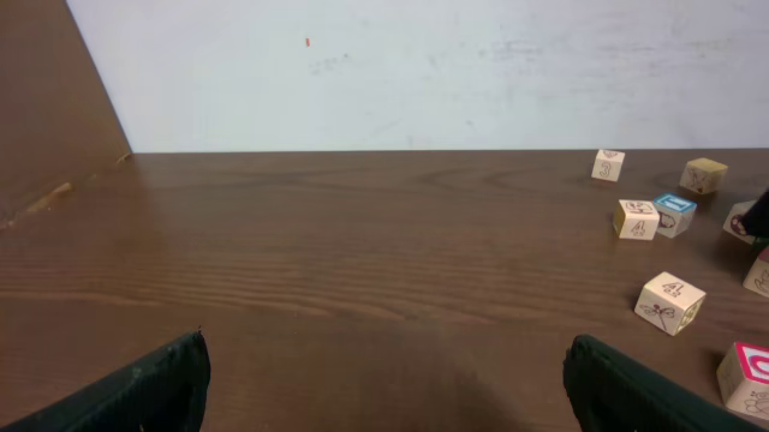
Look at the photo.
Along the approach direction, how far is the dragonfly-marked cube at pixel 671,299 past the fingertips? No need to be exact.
That'd be 16cm.
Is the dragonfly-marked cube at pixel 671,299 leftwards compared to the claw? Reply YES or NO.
NO
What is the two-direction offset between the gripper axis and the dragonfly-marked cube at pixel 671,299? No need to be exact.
Move 21cm right and 11cm down.
